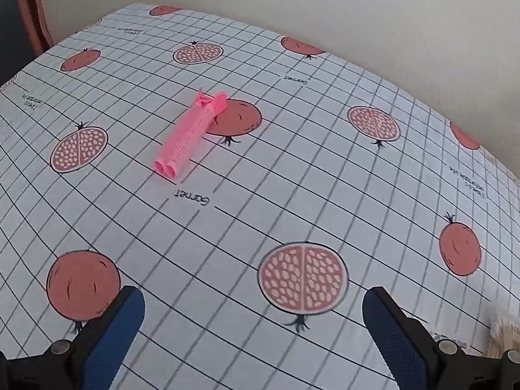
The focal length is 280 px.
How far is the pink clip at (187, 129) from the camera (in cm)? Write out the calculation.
Physical size ≈ 2.7 cm
Opposite edges: (177, 122), (200, 139)
Size in the image = √((200 - 177)² + (139 - 122)²) = 29 px
Distance from the camera = focal length × physical size / size in the image = 280 × 2.7 / 29 = 26.1 cm
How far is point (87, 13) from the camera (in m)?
0.626
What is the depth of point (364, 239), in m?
0.230
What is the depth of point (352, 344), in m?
0.187
